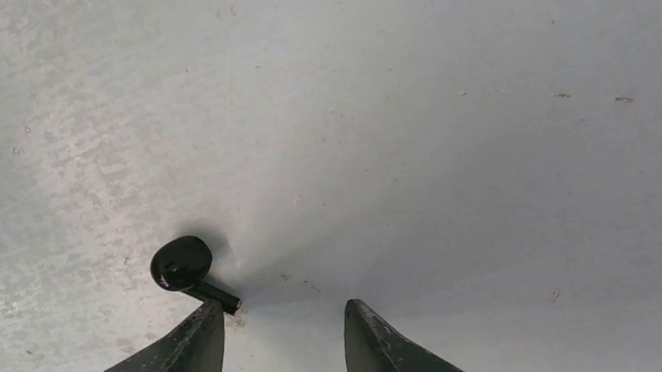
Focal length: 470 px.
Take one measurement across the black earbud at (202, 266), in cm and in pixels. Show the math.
Physical span ~ 1.7 cm
Opposite edges: (191, 295), (209, 248)
Span in pixels = sqrt((209 - 191)**2 + (295 - 248)**2) = 50 px
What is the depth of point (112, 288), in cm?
15.7
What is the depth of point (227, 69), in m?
0.124
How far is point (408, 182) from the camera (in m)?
0.132
